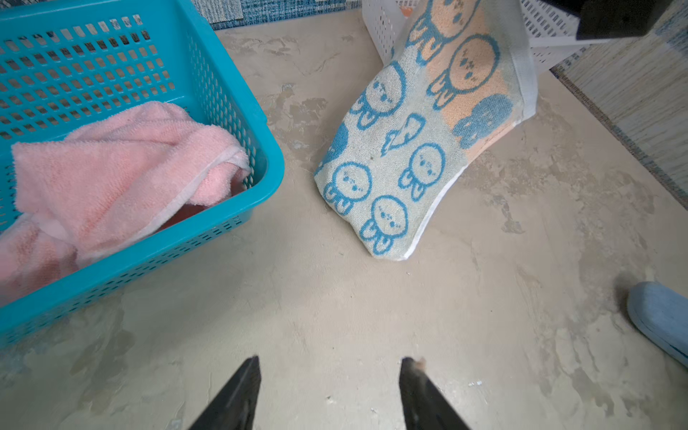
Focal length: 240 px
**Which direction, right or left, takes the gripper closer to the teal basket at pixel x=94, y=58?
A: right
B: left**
B

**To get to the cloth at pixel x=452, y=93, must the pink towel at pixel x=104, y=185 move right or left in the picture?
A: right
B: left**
A

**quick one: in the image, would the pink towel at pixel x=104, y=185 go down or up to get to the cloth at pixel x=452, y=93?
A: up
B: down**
A

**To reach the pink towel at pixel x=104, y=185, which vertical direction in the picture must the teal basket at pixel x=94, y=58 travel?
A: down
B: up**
A

